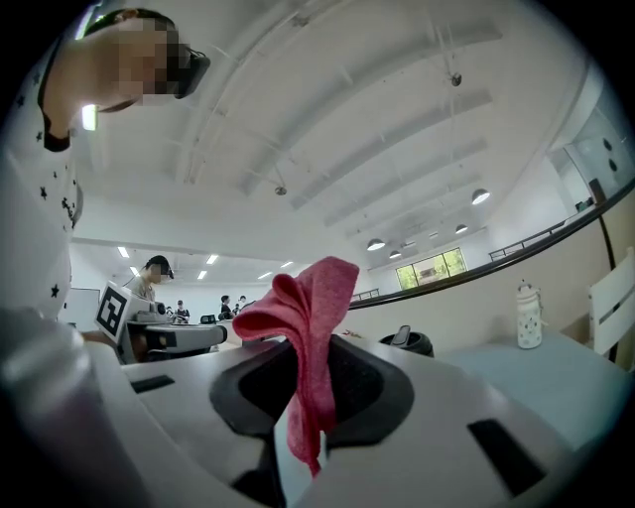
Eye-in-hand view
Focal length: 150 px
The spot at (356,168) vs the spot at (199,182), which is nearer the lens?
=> the spot at (199,182)
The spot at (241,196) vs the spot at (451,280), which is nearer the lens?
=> the spot at (451,280)
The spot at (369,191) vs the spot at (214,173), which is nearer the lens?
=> the spot at (214,173)
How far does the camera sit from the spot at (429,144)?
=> approximately 2.37 m
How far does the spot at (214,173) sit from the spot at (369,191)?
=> approximately 3.74 m
